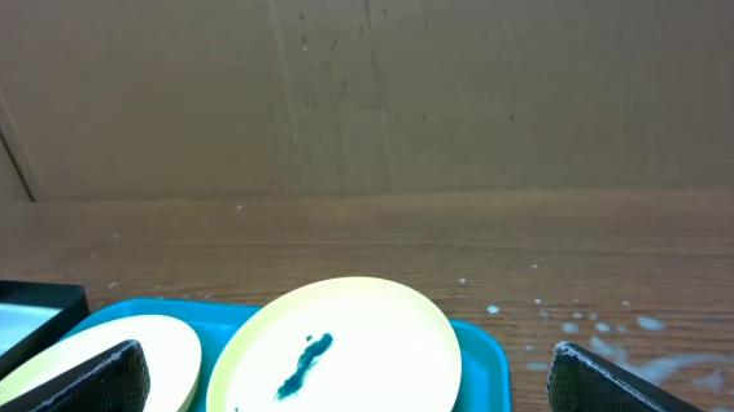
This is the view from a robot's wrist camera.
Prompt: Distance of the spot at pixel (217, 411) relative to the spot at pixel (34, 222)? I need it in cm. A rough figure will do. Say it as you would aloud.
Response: Seventy-one centimetres

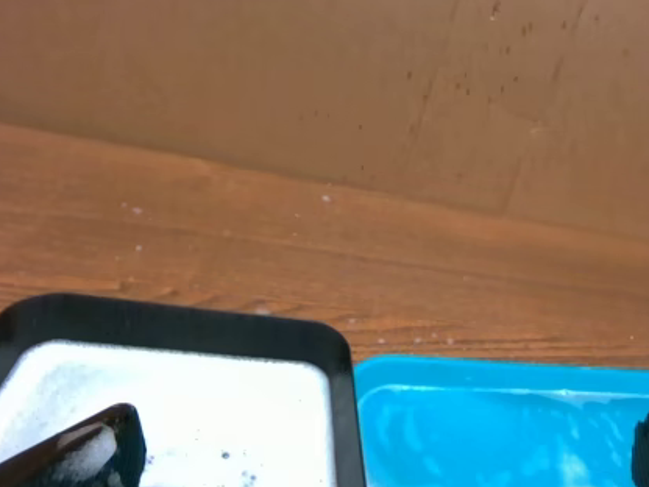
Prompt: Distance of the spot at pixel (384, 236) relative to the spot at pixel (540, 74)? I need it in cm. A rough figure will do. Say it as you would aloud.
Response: Twenty-seven centimetres

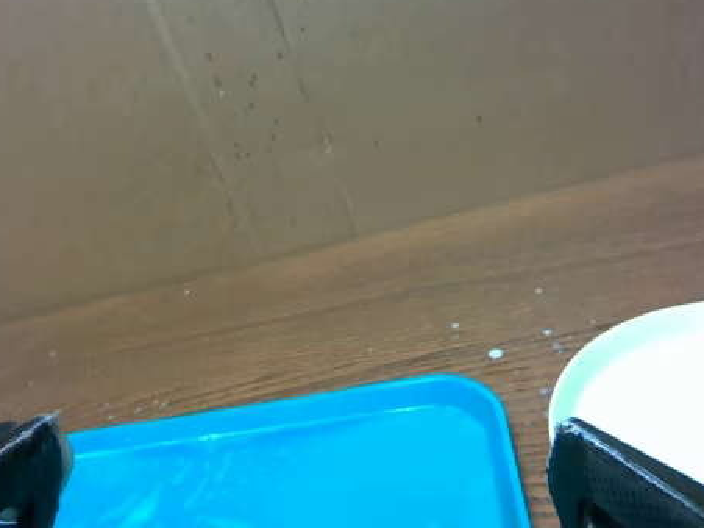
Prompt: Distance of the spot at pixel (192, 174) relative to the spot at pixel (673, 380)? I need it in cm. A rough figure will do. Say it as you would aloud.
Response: Fifty-six centimetres

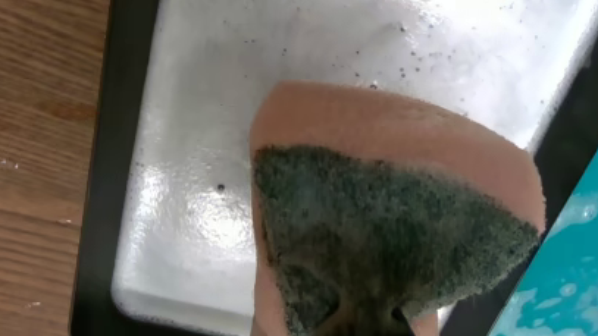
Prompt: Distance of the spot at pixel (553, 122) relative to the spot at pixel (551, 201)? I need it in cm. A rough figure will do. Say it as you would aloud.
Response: Four centimetres

